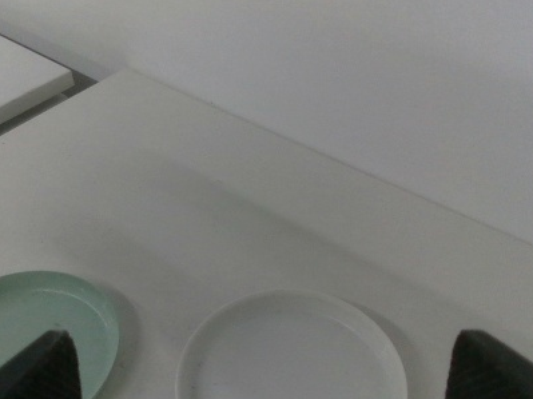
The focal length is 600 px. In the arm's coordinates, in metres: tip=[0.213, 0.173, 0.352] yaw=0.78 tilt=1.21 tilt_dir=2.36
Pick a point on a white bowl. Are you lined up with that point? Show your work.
White bowl: at (291, 375)
Going straight down, the gripper lands: below the picture
Error right in the picture ~ 0.037 m
Error up in the picture ~ 0.238 m
Picture right, in the arm's axes = (cos(yaw), sin(yaw)) = (cos(0.78), sin(0.78)) = (0.711, 0.703)
Picture up, in the arm's axes = (-sin(yaw), cos(yaw)) = (-0.703, 0.711)
Move = error right * picture right + error up * picture up = 0.037 * (0.711, 0.703) + 0.238 * (-0.703, 0.711) = (-0.141, 0.195) m
Goal = tip + move = (0.213, 0.173) + (-0.141, 0.195) = (0.072, 0.368) m
Length of the move = sqrt((-0.141)**2 + 0.195**2) = 0.241 m
Lined up (within 0.02 m)? 0.241 >= 0.02, so no
